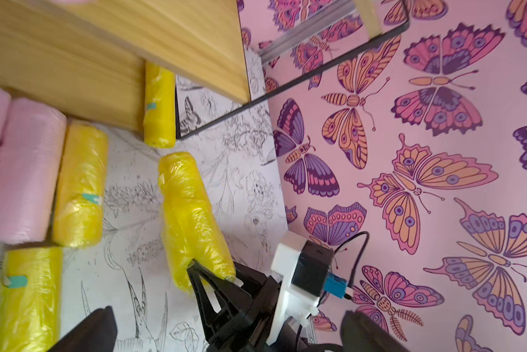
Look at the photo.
Must the pink roll at (x=18, y=213) go left or right to be in the horizontal centre of the picture? Answer: Right.
In camera terms, the target is the yellow roll at (x=84, y=161): what left/right, up/down and forward/back move should the pink roll at (x=18, y=213) make to get there? Answer: Right by 3.4 cm, up by 5.2 cm and forward by 5.3 cm.
